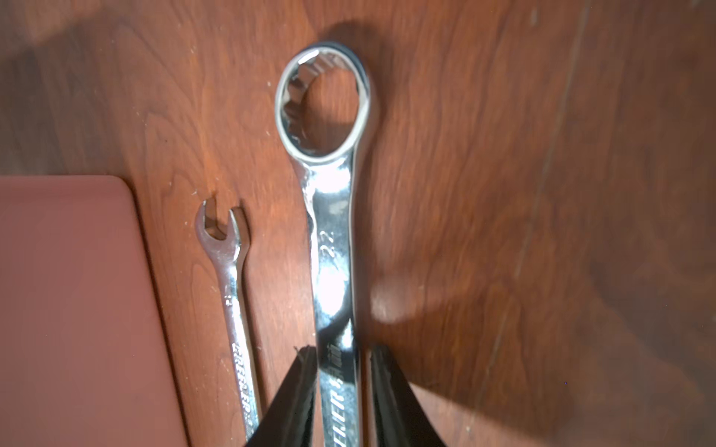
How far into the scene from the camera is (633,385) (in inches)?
2.56

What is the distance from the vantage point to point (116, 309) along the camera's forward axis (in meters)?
0.14

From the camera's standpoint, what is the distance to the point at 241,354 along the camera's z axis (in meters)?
0.12

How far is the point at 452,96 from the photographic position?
6.8 cm

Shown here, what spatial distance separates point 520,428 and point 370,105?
105 mm

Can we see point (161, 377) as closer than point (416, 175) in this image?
No

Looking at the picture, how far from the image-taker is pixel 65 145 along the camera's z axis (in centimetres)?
16.4

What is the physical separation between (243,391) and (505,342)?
0.409 feet

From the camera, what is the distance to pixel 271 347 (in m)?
0.12

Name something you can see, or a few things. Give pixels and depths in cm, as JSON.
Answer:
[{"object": "large silver combination wrench", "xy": [334, 240], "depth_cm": 8.1}]

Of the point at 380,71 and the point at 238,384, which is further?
the point at 238,384

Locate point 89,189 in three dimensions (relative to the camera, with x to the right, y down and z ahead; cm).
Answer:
(-13.1, -1.5, 12.7)

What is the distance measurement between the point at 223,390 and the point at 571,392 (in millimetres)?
165

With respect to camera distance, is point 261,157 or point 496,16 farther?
point 261,157

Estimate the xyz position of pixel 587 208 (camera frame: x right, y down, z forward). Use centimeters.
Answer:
(5.8, -0.3, 6.1)

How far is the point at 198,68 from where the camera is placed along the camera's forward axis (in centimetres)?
10.3

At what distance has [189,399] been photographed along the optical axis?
6.70 inches

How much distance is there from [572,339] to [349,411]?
7.3cm
